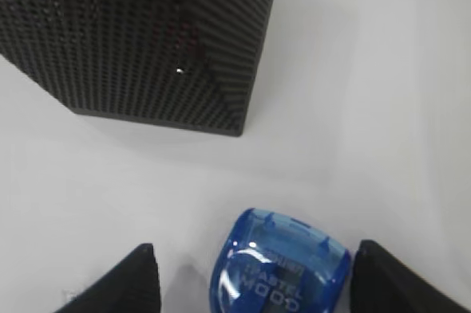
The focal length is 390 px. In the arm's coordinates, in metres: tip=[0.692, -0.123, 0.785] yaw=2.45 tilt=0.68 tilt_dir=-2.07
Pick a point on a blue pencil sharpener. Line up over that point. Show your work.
Blue pencil sharpener: pixel (279, 294)
Where the gripper would land: (253, 253)
Gap right in the image ≈ 0.008 m
Gap up in the image ≈ -0.011 m
Image right, in the arm's axes = (cos(yaw), sin(yaw)) = (cos(2.45), sin(2.45)) = (-0.770, 0.638)
Image up, in the arm's axes = (-sin(yaw), cos(yaw)) = (-0.638, -0.770)
Move = gap right · image right + gap up · image up = 0.008 · (-0.770, 0.638) + (-0.011) · (-0.638, -0.770) = (0.001, 0.014) m
Goal = tip + move = (0.692, -0.123) + (0.001, 0.014) = (0.693, -0.109) m
Length of the move = √(0.001² + 0.014²) = 0.014 m
Already lined up (within 0.02 m)? 0.014 < 0.02, so yes
